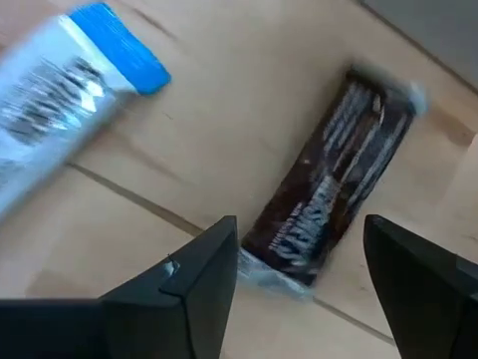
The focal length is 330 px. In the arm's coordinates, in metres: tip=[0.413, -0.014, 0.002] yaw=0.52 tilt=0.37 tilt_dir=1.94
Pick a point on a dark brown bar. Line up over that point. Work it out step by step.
Dark brown bar: pixel (342, 179)
Spot straight below the gripper: (310, 233)
Error right in the picture ≈ 0.010 m
Error up in the picture ≈ 0.017 m
Picture right, in the arm's axes = (cos(yaw), sin(yaw)) = (cos(0.52), sin(0.52)) = (0.868, 0.497)
Picture up, in the arm's axes = (-sin(yaw), cos(yaw)) = (-0.497, 0.868)
Move = error right × picture right + error up × picture up = 0.010 × (0.868, 0.497) + 0.017 × (-0.497, 0.868) = (0.000, 0.020) m
New position = tip + move = (0.413, -0.014) + (0.000, 0.020) = (0.413, 0.006) m
Distance to move = √(0.000² + 0.020²) = 0.02000 m
Lined up already (within 0.02 m)? 0.02000 ≥ 0.02, so no
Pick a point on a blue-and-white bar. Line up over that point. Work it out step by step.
Blue-and-white bar: pixel (46, 95)
Spot straight below the gripper: (310, 233)
Error right in the picture ≈ -0.083 m
Error up in the picture ≈ 0.043 m
Picture right, in the arm's axes = (cos(yaw), sin(yaw)) = (cos(0.52), sin(0.52)) = (0.868, 0.497)
Picture up, in the arm's axes = (-sin(yaw), cos(yaw)) = (-0.497, 0.868)
Move = error right × picture right + error up × picture up = -0.083 × (0.868, 0.497) + 0.043 × (-0.497, 0.868) = (-0.093, -0.004) m
New position = tip + move = (0.413, -0.014) + (-0.093, -0.004) = (0.320, -0.018) m
Distance to move = √((-0.093)² + (-0.004)²) = 0.093 m
Lined up already (within 0.02 m)? 0.093 ≥ 0.02, so no
